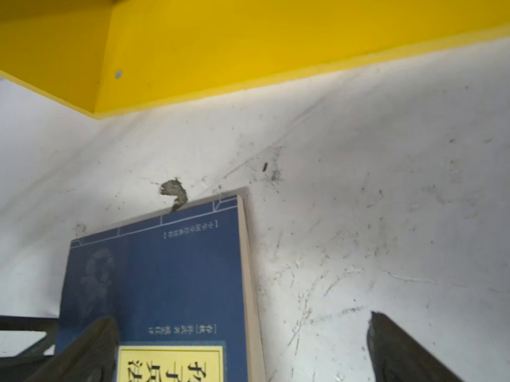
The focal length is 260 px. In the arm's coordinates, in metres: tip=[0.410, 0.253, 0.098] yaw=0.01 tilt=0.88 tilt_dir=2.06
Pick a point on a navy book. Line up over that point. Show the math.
Navy book: at (160, 272)
Where the gripper would land: (298, 300)
Gap right in the image ≈ -0.098 m
Gap up in the image ≈ 0.014 m
Image right, in the arm's axes = (cos(yaw), sin(yaw)) = (cos(0.01), sin(0.01)) = (1.000, 0.010)
Image up, in the arm's axes = (-sin(yaw), cos(yaw)) = (-0.010, 1.000)
Move = gap right * image right + gap up * image up = -0.098 * (1.000, 0.010) + 0.014 * (-0.010, 1.000) = (-0.098, 0.013) m
New position = tip + move = (0.410, 0.253) + (-0.098, 0.013) = (0.312, 0.266) m
Length of the move = sqrt((-0.098)^2 + 0.013^2) = 0.099 m
Already lined up (within 0.02 m)? 0.099 >= 0.02, so no
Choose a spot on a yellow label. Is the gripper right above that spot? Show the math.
Yellow label: at (170, 376)
Where the gripper would land: (298, 300)
Gap right in the image ≈ -0.078 m
Gap up in the image ≈ -0.044 m
Image right, in the arm's axes = (cos(yaw), sin(yaw)) = (cos(0.01), sin(0.01)) = (1.000, 0.010)
Image up, in the arm's axes = (-sin(yaw), cos(yaw)) = (-0.010, 1.000)
Move = gap right * image right + gap up * image up = -0.078 * (1.000, 0.010) + (-0.044) * (-0.010, 1.000) = (-0.078, -0.045) m
New position = tip + move = (0.410, 0.253) + (-0.078, -0.045) = (0.332, 0.208) m
Length of the move = sqrt((-0.078)^2 + (-0.045)^2) = 0.090 m
Lined up (within 0.02 m)? 0.090 >= 0.02, so no
